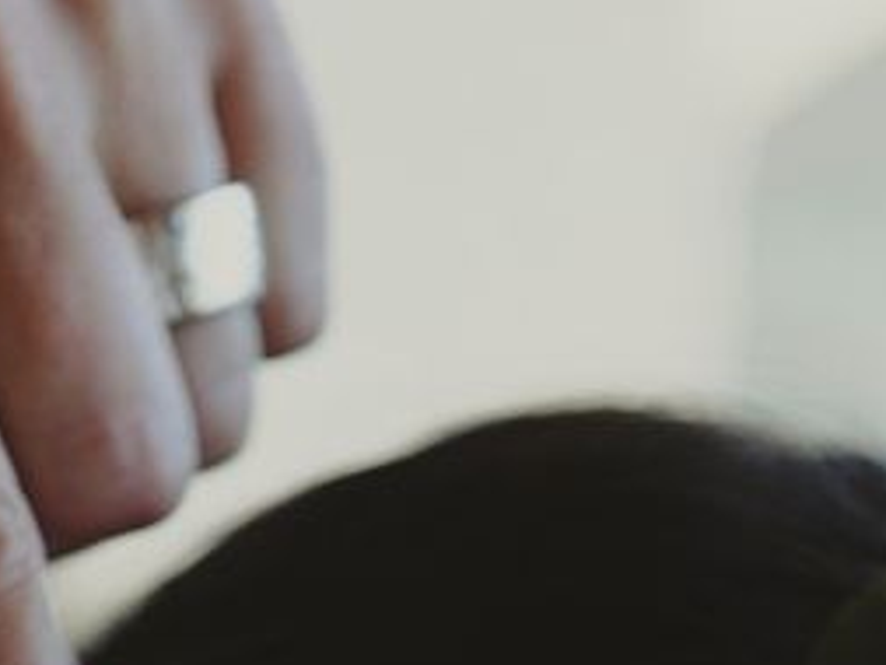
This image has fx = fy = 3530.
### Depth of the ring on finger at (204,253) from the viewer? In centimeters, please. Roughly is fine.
Depth: 35 centimeters.

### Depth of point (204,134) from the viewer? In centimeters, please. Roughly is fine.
Depth: 35 centimeters.

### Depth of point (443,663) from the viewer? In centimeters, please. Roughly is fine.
Depth: 30 centimeters.

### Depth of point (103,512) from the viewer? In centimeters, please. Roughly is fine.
Depth: 33 centimeters.

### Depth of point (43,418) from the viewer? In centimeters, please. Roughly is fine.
Depth: 33 centimeters.

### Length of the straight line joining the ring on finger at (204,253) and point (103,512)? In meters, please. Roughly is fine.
Around 0.03 meters, point to point.

